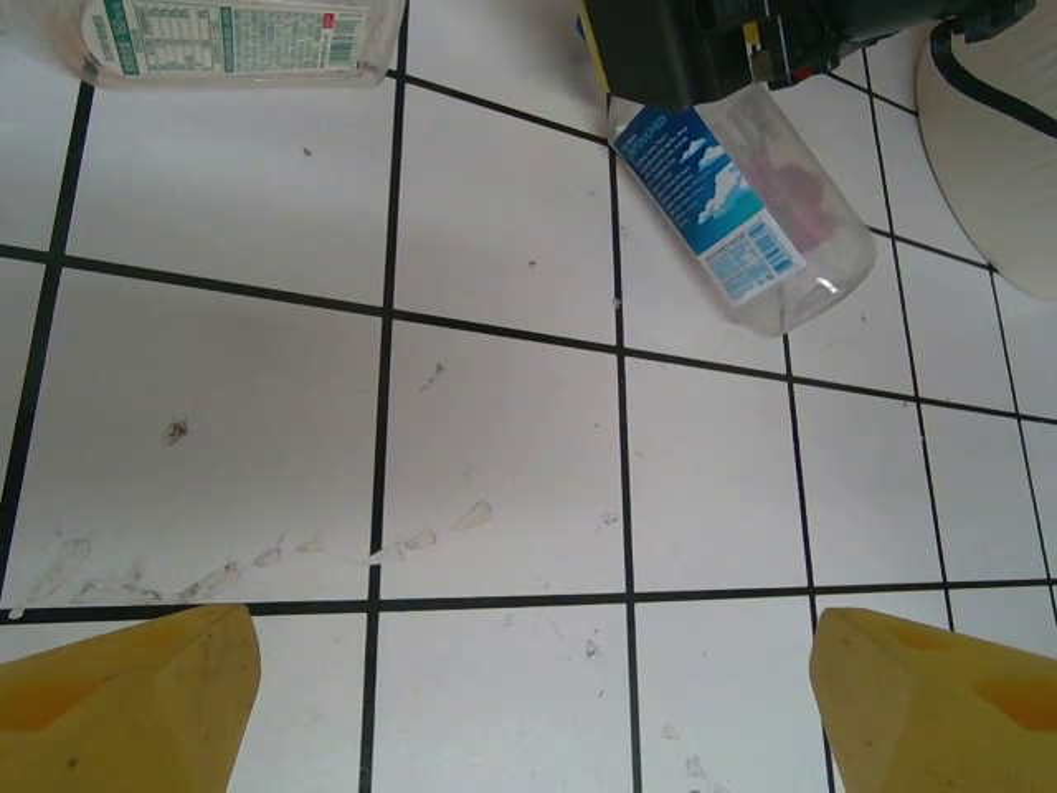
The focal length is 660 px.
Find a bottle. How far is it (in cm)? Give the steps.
Location: (729, 169)
Edges: (678, 232), (805, 145)
Size in the image = √((805 − 678)² + (232 − 145)²) = 154 px
Physical size ≈ 6.3 cm
Distance from the camera = focal length × physical size / size in the image = 660 × 6.3 / 154 = 27.0 cm
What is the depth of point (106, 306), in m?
0.19
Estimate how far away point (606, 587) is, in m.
0.25
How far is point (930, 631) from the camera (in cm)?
8.1
